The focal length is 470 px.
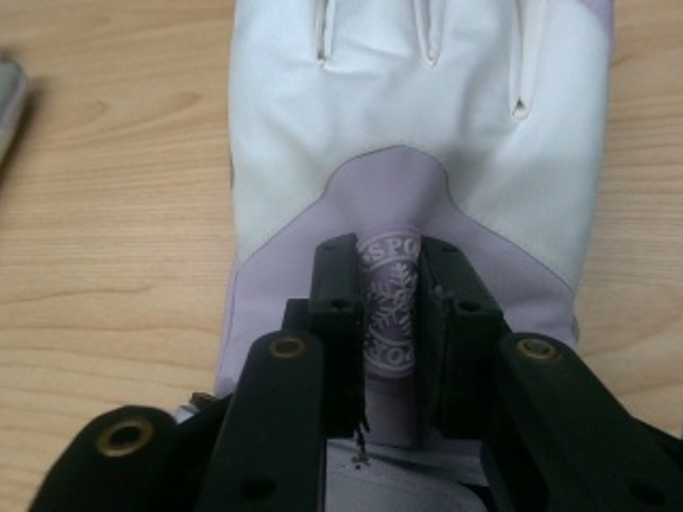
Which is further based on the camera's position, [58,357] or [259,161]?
[58,357]

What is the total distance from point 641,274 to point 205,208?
0.16 m

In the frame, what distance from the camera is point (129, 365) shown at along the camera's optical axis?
16.8cm

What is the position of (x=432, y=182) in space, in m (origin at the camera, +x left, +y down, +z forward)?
(-0.019, -0.015, 0.095)

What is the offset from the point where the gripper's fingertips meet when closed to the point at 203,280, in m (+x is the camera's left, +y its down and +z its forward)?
(0.060, 0.003, 0.064)

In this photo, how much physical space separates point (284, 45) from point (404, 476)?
9.3 centimetres

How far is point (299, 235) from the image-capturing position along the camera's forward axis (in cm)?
10.8

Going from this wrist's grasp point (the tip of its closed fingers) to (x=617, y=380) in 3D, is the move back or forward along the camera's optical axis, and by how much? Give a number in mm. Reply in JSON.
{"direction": "forward", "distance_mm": 23}

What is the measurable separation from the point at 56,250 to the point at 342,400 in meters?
0.17

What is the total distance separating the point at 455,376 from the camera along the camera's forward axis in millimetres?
75

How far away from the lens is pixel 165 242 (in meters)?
0.19

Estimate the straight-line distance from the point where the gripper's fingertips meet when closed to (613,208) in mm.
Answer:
98

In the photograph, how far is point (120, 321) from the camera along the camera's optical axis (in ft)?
0.58

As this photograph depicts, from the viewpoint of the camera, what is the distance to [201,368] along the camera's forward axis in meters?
0.16

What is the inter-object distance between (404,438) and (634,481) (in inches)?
1.62

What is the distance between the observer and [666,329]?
0.14 m

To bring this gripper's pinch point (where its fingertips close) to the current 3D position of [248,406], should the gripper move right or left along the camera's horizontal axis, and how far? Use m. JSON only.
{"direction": "left", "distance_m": 0.020}

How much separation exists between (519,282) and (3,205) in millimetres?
225

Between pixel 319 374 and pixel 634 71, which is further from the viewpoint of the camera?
pixel 634 71

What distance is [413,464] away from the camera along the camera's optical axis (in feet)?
0.27

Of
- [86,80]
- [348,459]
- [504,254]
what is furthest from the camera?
[86,80]

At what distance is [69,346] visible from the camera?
0.18 m

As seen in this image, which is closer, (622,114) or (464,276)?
(464,276)

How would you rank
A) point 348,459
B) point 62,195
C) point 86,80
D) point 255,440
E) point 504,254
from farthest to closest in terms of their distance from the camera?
point 86,80 > point 62,195 > point 504,254 > point 348,459 > point 255,440

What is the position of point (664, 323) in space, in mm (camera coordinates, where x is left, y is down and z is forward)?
(-97, 20, 139)

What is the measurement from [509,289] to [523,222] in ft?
0.05

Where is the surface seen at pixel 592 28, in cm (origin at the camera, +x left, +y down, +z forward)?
(-5.5, -5.0, 10.2)
